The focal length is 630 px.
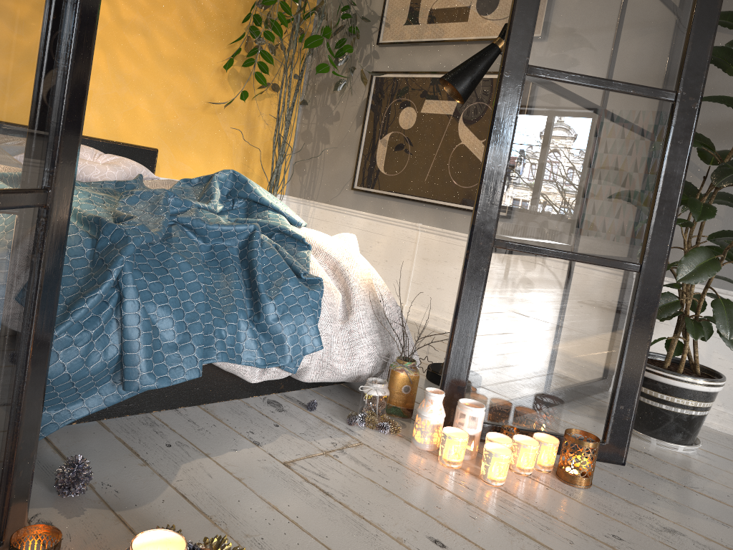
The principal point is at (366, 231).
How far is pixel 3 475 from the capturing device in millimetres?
1038

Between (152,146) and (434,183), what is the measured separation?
179 cm

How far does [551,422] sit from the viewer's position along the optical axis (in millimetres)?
2076

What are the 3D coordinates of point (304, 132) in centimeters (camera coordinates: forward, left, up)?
(476, 46, 74)

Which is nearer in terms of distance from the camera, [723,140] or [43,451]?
[43,451]

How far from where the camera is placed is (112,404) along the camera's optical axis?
167 centimetres

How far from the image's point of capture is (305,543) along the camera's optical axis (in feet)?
4.40

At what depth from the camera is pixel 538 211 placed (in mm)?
2026

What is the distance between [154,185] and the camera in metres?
2.67

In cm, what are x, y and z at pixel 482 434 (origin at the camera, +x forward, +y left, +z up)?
(207, -38, -66)

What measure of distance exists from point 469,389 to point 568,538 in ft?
1.90

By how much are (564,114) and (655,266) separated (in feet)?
1.87

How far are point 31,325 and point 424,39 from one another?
3.39 metres

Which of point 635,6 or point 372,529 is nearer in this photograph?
point 372,529

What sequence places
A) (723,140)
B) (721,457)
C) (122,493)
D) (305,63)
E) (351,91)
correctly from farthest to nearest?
1. (351,91)
2. (305,63)
3. (723,140)
4. (721,457)
5. (122,493)

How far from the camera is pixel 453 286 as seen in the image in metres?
3.74

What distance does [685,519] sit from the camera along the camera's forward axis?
70.2 inches

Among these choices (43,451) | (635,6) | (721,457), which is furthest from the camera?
(721,457)

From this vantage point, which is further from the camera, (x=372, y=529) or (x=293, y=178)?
(x=293, y=178)

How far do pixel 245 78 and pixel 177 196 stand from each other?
2.54 meters

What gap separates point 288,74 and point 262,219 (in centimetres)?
250

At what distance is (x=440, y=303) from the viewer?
3.79m

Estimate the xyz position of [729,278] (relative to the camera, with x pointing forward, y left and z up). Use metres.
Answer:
(2.51, -1.44, -0.19)
